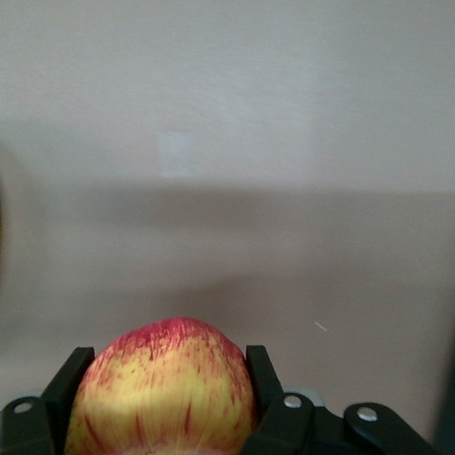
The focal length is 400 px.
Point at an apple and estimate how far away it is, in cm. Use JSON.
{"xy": [166, 391], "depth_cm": 11.2}
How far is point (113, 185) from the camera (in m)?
0.28
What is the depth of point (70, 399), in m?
0.13
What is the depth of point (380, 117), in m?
0.26
